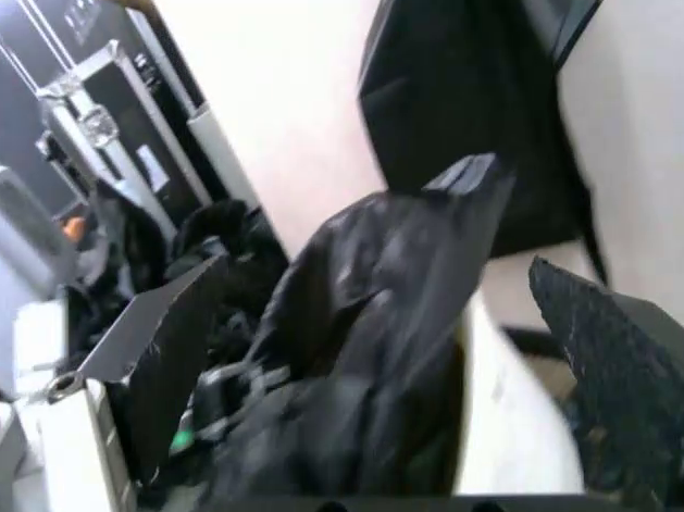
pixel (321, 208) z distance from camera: 76 cm
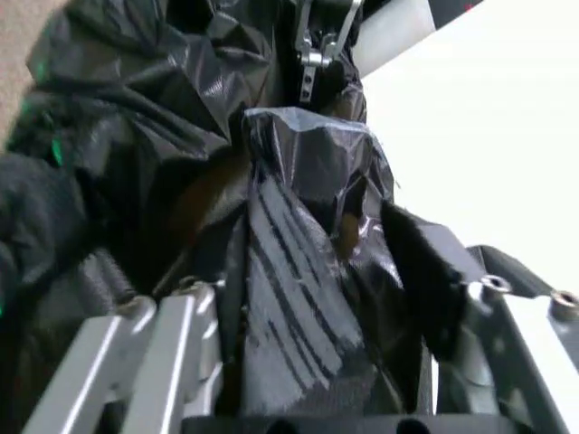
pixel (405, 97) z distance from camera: 67 cm
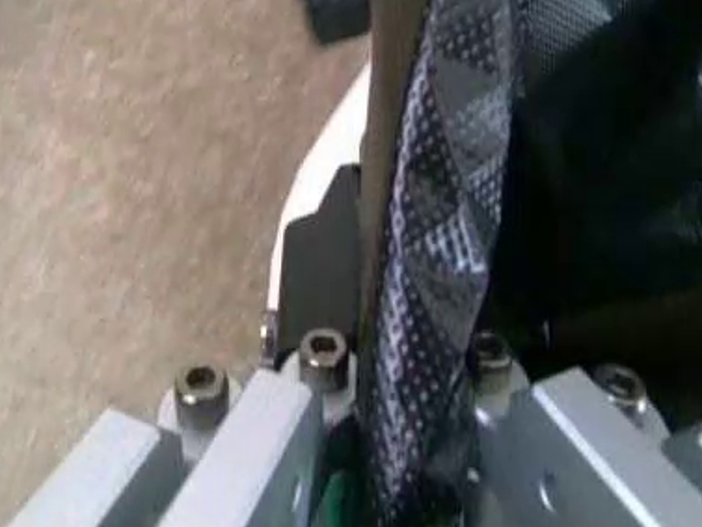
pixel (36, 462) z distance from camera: 31 cm
